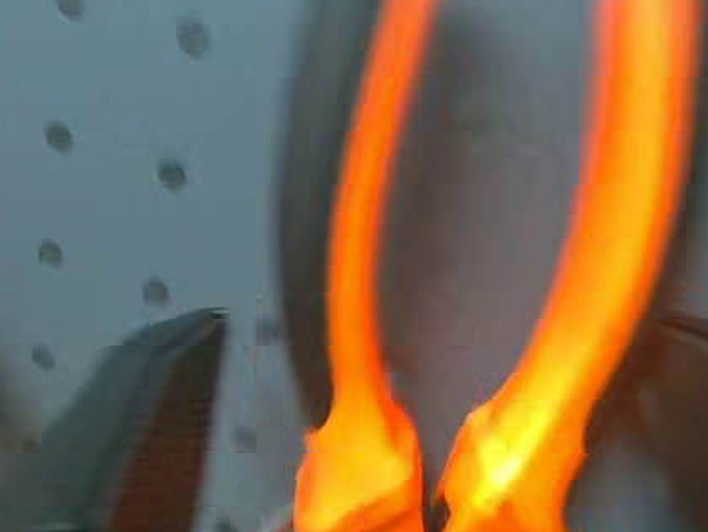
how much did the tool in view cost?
can't tell from the photo

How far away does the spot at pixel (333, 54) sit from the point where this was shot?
9.0 cm

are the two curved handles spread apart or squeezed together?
they're spread apart with a gap between them.

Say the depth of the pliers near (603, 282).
8.4 cm

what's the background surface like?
a grey panel with small round holes

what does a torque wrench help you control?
how tightly a bolt is turned

